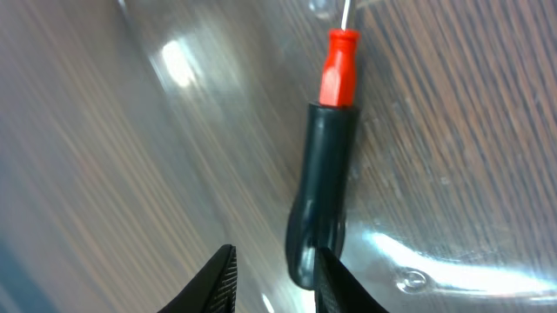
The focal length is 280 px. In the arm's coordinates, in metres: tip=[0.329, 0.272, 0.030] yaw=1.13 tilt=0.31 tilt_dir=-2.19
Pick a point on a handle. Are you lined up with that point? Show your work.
Handle: at (316, 220)
Spot straight below the gripper: (291, 224)
Error right in the picture: about 0.010 m
Error up in the picture: about 0.005 m
Picture right, in the arm's axes = (cos(yaw), sin(yaw)) = (cos(1.13), sin(1.13)) = (0.427, 0.904)
Picture up, in the arm's axes = (-sin(yaw), cos(yaw)) = (-0.904, 0.427)
Move = error right * picture right + error up * picture up = 0.010 * (0.427, 0.904) + 0.005 * (-0.904, 0.427) = (0.000, 0.011) m
Goal = tip + move = (0.329, 0.272) + (0.000, 0.011) = (0.329, 0.283) m
Length of the move = sqrt(0.000^2 + 0.011^2) = 0.011 m
Lined up (within 0.02 m)? 0.011 < 0.02, so yes
